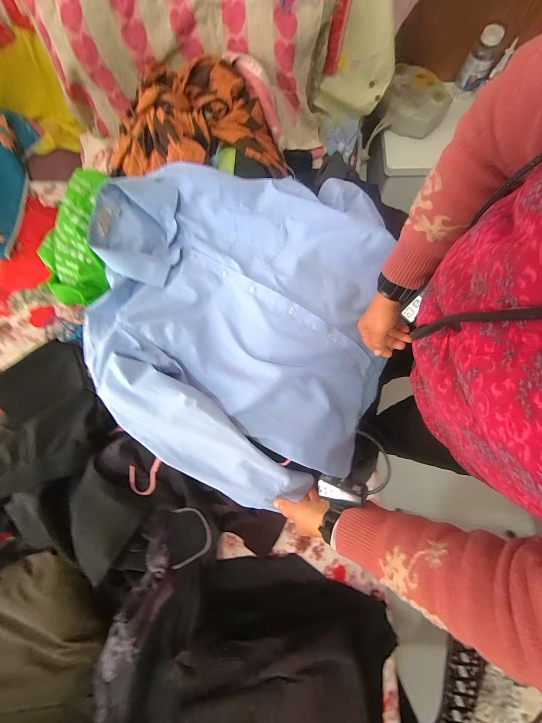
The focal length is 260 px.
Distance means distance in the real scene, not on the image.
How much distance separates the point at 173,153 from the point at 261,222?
8.60 inches

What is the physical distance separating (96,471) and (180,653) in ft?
1.090

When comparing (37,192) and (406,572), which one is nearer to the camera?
(406,572)

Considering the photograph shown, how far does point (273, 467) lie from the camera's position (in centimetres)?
44.9

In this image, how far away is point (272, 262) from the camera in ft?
1.743

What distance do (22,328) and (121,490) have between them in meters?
0.535

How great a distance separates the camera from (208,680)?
15.51 inches

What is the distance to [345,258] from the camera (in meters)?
0.494

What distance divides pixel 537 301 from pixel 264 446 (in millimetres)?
396

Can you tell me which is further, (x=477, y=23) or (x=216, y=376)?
(x=477, y=23)

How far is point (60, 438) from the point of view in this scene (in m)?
0.530

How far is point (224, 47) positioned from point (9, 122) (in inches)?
24.76

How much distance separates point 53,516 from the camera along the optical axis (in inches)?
19.29

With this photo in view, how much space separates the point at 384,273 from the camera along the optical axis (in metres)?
0.405

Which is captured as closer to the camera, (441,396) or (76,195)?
(441,396)

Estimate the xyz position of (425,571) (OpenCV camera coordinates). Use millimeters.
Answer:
(165, 223, 258)

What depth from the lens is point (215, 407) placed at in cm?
44.6

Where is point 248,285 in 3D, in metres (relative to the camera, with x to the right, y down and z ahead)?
(-0.040, -0.145, 0.504)

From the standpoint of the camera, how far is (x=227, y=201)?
1.759 feet

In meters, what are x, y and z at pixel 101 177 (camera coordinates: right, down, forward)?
(-0.374, -0.406, 0.602)

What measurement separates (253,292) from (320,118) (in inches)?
26.76

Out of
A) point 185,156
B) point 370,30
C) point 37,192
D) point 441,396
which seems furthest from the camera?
point 37,192

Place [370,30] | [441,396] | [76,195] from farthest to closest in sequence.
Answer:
[370,30] > [76,195] > [441,396]
